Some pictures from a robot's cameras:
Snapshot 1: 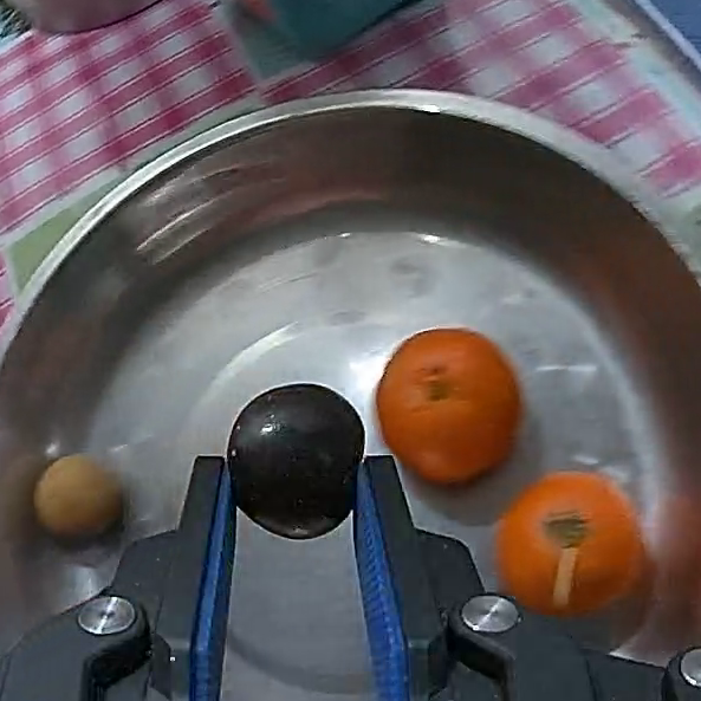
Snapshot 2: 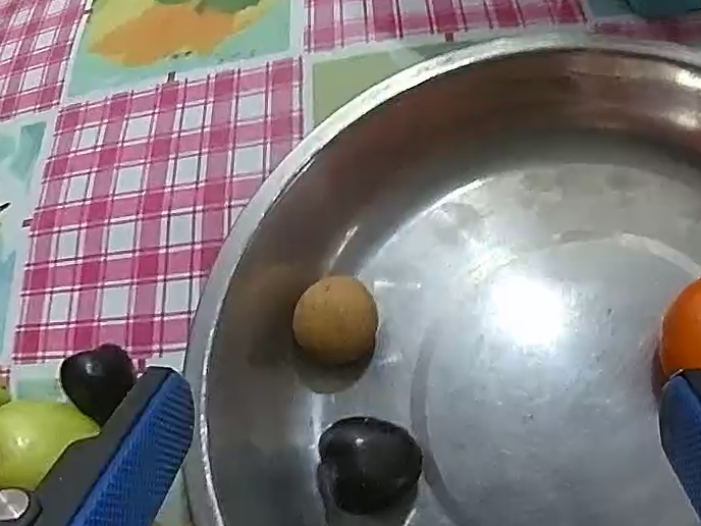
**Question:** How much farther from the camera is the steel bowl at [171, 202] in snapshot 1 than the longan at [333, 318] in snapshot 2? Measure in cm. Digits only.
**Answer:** 5.3

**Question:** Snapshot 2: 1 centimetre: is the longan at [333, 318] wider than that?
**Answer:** Yes

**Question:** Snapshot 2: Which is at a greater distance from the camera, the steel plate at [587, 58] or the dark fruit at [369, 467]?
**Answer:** steel plate

